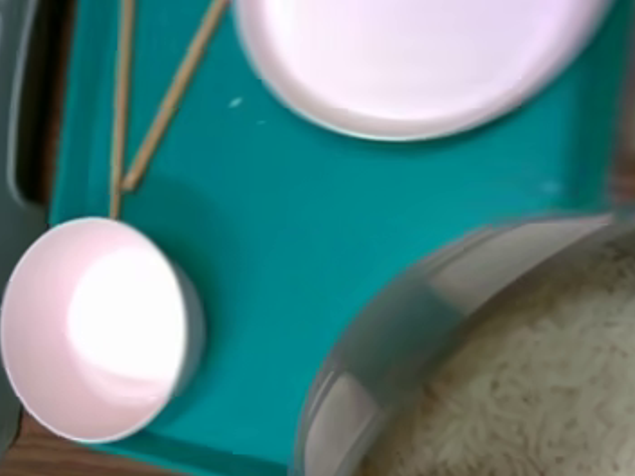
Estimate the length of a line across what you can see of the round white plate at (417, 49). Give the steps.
Physical size: about 15.3 cm
Opposite edges: (251, 66), (563, 66)
Size in pixels = 563 - 251 = 312 px
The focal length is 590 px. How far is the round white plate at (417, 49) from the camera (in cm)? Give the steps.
Depth = focal length * physical size / size in pixels = 590 * 15.3 / 312 = 28.9 cm
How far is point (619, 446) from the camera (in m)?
0.130
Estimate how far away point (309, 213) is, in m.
0.322
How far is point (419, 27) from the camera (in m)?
0.298
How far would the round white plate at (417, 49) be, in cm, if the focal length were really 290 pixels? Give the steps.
Depth = focal length * physical size / size in pixels = 290 * 15.3 / 312 = 14.2 cm
